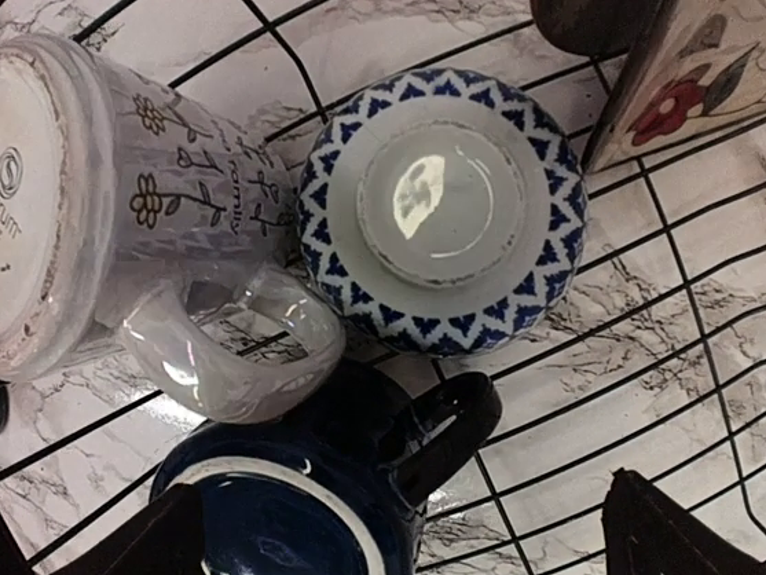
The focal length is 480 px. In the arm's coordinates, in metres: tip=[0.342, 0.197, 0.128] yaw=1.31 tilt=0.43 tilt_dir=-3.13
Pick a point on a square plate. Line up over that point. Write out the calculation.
Square plate: pixel (737, 30)
Where the gripper would land: (414, 451)
Offset right in the picture: about 0.103 m
Offset up in the picture: about 0.124 m
Picture right, in the arm's axes = (cos(yaw), sin(yaw)) = (cos(1.31), sin(1.31)) = (0.258, 0.966)
Picture up, in the arm's axes = (-sin(yaw), cos(yaw)) = (-0.966, 0.258)
Move = offset right * picture right + offset up * picture up = 0.103 * (0.258, 0.966) + 0.124 * (-0.966, 0.258) = (-0.093, 0.131) m
Goal = tip + move = (0.342, 0.197) + (-0.093, 0.131) = (0.249, 0.328) m
Distance to move = sqrt((-0.093)^2 + 0.131^2) = 0.161 m
Lined up before the move (within 0.02 m)? 0.161 >= 0.02, so no
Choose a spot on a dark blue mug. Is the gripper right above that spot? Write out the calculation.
Dark blue mug: pixel (283, 526)
Where the gripper would land: (414, 451)
Offset right in the picture: about -0.033 m
Offset up in the picture: about -0.016 m
Picture right, in the arm's axes = (cos(yaw), sin(yaw)) = (cos(1.31), sin(1.31)) = (0.258, 0.966)
Picture up, in the arm's axes = (-sin(yaw), cos(yaw)) = (-0.966, 0.258)
Move = offset right * picture right + offset up * picture up = -0.033 * (0.258, 0.966) + (-0.016) * (-0.966, 0.258) = (0.007, -0.036) m
Goal = tip + move = (0.342, 0.197) + (0.007, -0.036) = (0.349, 0.161) m
Distance to move = sqrt(0.007^2 + (-0.036)^2) = 0.037 m
Lined up (within 0.02 m)? 0.037 >= 0.02, so no
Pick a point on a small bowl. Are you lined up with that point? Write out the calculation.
Small bowl: pixel (442, 209)
Where the gripper would land: (414, 451)
Offset right in the picture: about 0.008 m
Offset up in the picture: about 0.068 m
Picture right, in the arm's axes = (cos(yaw), sin(yaw)) = (cos(1.31), sin(1.31)) = (0.258, 0.966)
Picture up, in the arm's axes = (-sin(yaw), cos(yaw)) = (-0.966, 0.258)
Move = offset right * picture right + offset up * picture up = 0.008 * (0.258, 0.966) + 0.068 * (-0.966, 0.258) = (-0.064, 0.025) m
Goal = tip + move = (0.342, 0.197) + (-0.064, 0.025) = (0.278, 0.222) m
Distance to move = sqrt((-0.064)^2 + 0.025^2) = 0.069 m
Lined up (within 0.02 m)? 0.069 >= 0.02, so no
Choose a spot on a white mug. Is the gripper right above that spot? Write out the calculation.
White mug: pixel (118, 196)
Where the gripper would land: (414, 451)
Offset right in the picture: about -0.053 m
Offset up in the picture: about 0.069 m
Picture right, in the arm's axes = (cos(yaw), sin(yaw)) = (cos(1.31), sin(1.31)) = (0.258, 0.966)
Picture up, in the arm's axes = (-sin(yaw), cos(yaw)) = (-0.966, 0.258)
Move = offset right * picture right + offset up * picture up = -0.053 * (0.258, 0.966) + 0.069 * (-0.966, 0.258) = (-0.080, -0.033) m
Goal = tip + move = (0.342, 0.197) + (-0.080, -0.033) = (0.262, 0.164) m
Distance to move = sqrt((-0.080)^2 + (-0.033)^2) = 0.087 m
Lined up (within 0.02 m)? 0.087 >= 0.02, so no
